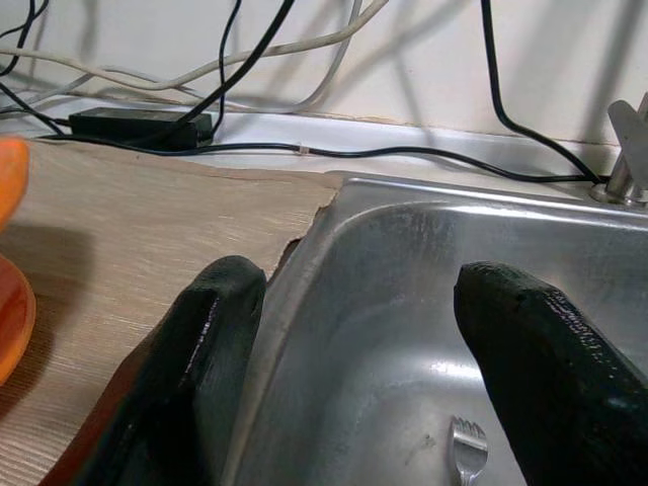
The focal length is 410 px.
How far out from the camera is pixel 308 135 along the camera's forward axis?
429 mm

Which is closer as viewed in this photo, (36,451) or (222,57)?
(36,451)

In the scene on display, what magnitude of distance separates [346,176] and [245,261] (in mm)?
266

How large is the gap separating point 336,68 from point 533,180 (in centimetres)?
22.1

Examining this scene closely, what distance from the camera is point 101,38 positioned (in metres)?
0.44

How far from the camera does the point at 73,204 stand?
276 mm

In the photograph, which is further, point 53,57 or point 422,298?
point 53,57

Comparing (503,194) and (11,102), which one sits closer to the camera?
(503,194)

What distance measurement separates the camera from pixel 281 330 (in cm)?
16.9

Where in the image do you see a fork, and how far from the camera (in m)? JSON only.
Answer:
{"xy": [466, 444], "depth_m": 0.314}

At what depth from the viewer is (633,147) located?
0.31m

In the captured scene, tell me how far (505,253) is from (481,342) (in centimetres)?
27.2

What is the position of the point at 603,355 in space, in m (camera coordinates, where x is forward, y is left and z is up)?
(0.062, -0.043, -0.018)

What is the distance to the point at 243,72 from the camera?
0.35 metres

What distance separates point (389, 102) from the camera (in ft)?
1.36

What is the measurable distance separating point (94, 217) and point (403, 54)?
12.21 inches

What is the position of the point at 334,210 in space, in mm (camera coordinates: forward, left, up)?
(287, -7, 20)

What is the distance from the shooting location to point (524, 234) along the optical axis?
32.9 cm
